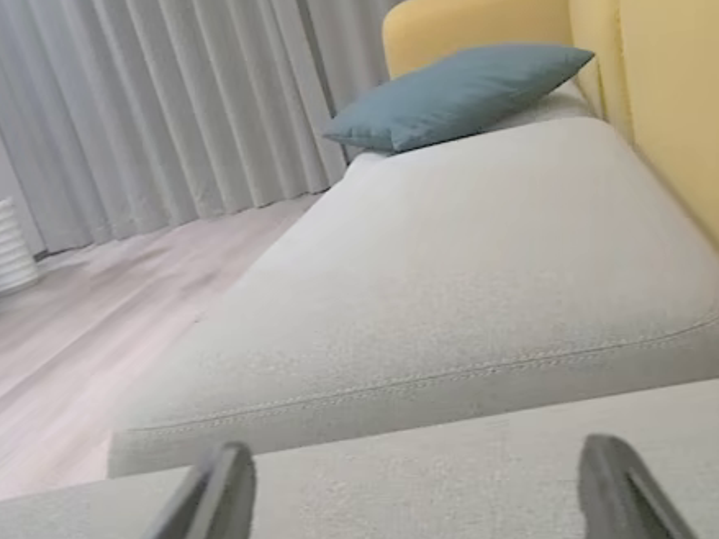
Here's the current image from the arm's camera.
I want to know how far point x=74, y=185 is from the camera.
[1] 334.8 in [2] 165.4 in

2

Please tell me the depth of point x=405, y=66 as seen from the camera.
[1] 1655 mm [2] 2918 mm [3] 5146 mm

2

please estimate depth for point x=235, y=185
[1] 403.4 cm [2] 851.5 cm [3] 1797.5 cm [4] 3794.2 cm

1

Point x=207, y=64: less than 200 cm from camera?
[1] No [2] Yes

1

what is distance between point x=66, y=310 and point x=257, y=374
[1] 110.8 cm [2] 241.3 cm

2

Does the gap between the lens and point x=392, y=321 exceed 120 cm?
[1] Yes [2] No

2

